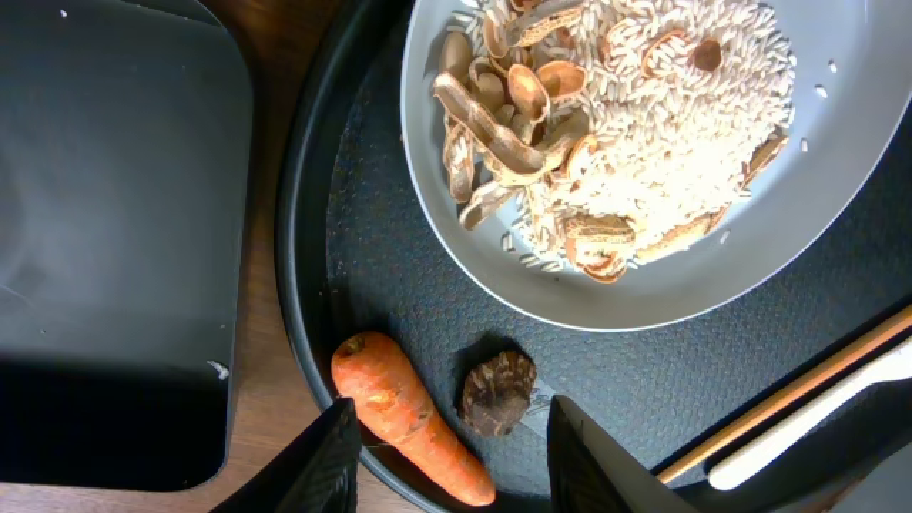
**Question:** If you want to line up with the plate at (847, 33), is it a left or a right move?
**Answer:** right

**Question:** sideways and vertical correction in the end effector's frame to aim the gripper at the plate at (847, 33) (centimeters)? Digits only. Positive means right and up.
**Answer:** 14.4, 7.2

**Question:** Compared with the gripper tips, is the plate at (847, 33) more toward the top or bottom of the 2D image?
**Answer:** Top

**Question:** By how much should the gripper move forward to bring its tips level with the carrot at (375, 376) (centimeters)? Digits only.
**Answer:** 8.1

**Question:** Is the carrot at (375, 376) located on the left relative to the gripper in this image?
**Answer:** Yes

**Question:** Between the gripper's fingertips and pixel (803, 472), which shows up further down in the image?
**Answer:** Pixel (803, 472)

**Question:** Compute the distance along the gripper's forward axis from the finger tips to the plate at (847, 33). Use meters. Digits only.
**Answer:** 0.117

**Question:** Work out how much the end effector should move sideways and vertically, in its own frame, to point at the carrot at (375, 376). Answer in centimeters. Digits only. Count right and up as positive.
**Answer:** -3.3, -5.8

